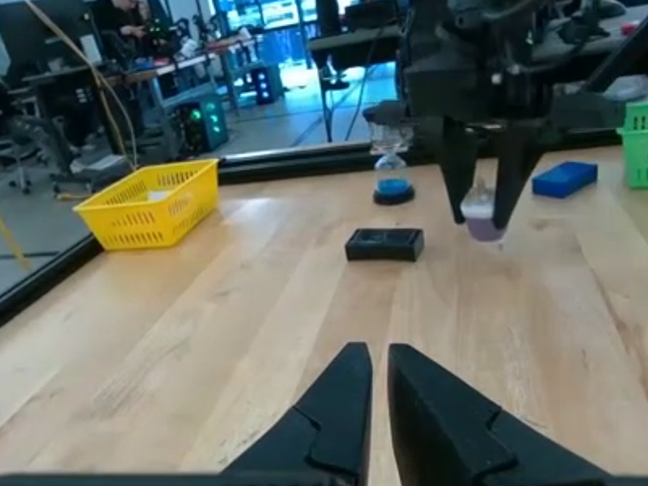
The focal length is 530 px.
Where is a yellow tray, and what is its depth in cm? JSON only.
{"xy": [144, 213], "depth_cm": 54.0}
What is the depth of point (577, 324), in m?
0.32
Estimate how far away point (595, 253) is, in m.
0.39
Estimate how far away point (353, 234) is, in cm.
46.9
